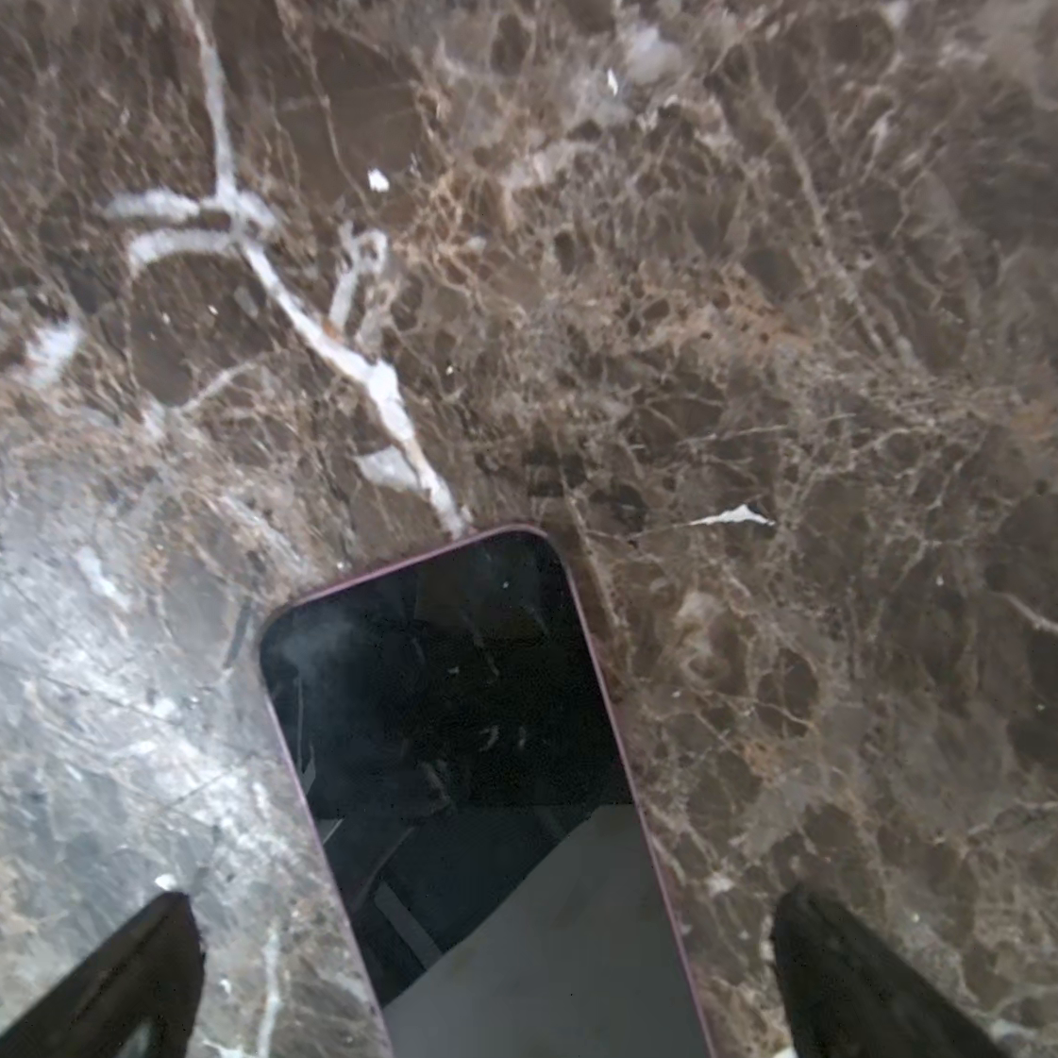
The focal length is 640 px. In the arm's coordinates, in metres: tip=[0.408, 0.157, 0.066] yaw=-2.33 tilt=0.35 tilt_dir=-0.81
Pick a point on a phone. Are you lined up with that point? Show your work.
Phone: at (428, 670)
Going straight down, the gripper lands at: (477, 766)
Offset right in the image ≈ -0.011 m
Offset up in the image ≈ 0.022 m
Image right, in the arm's axes = (cos(yaw), sin(yaw)) = (cos(-2.33), sin(-2.33)) = (-0.688, -0.725)
Image up, in the arm's axes = (-sin(yaw), cos(yaw)) = (0.725, -0.688)
Move = offset right × image right + offset up × image up = -0.011 × (-0.688, -0.725) + 0.022 × (0.725, -0.688) = (0.024, -0.007) m
Goal = tip + move = (0.408, 0.157) + (0.024, -0.007) = (0.432, 0.150) m
Distance to move = √(0.024² + (-0.007)²) = 0.025 m
Lined up (within 0.02 m)? 0.025 ≥ 0.02, so no
